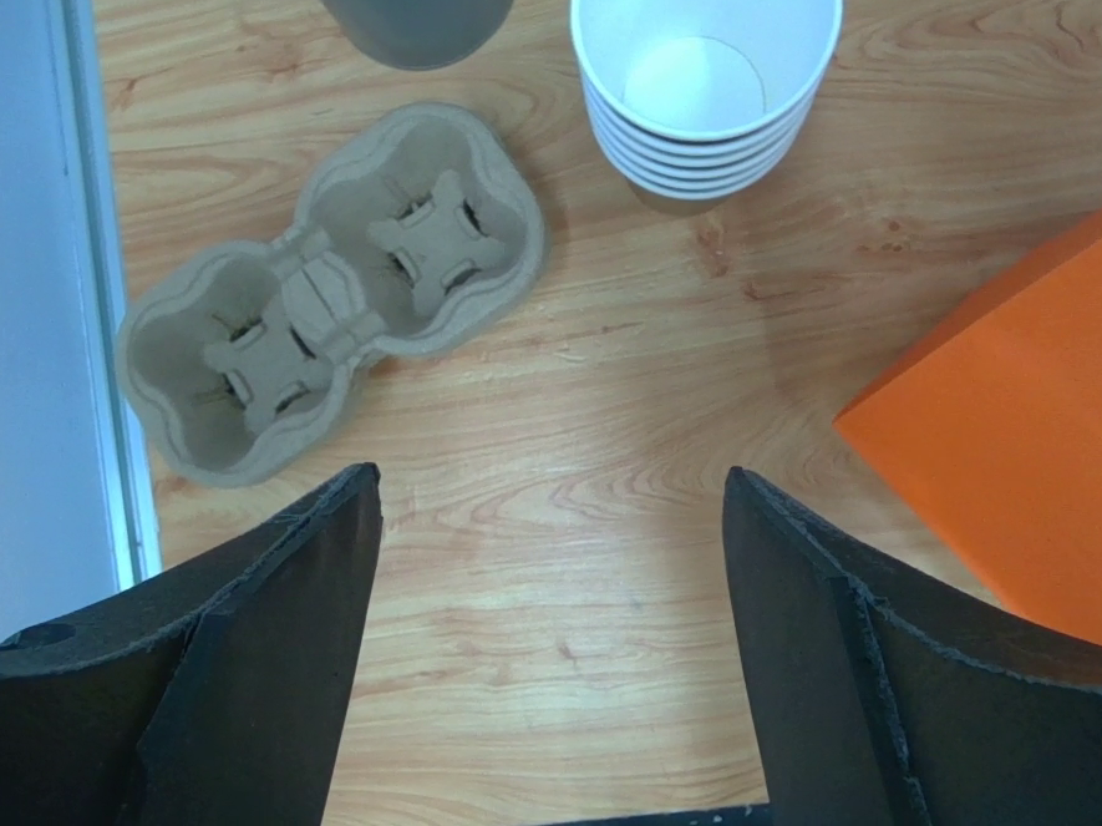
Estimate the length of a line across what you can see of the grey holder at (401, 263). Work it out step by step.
Real size ≈ 21.1 cm
Opposite edges: (143, 424), (513, 167)
Size in pixels = √((513 − 143)² + (424 − 167)²) = 450 px
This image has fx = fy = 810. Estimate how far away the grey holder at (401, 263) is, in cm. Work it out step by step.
Distance = focal length × real size ÷ size in pixels = 810 × 21.1 ÷ 450 = 38.0 cm
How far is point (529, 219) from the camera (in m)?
0.363
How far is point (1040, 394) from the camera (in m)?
0.269
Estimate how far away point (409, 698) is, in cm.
43.1
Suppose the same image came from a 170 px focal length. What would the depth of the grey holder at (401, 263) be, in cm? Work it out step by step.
Distance = focal length × real size ÷ size in pixels = 170 × 21.1 ÷ 450 = 8.0 cm
